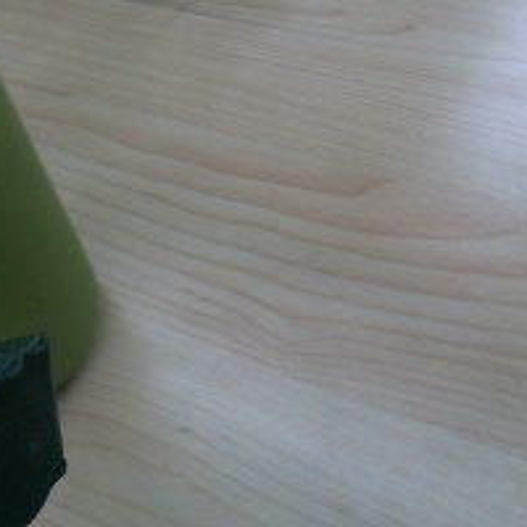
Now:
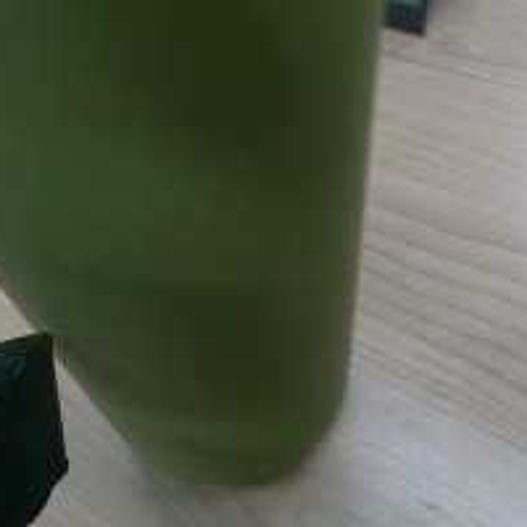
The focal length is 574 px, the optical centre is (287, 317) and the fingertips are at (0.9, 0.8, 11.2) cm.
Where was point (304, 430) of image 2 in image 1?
[62, 372]
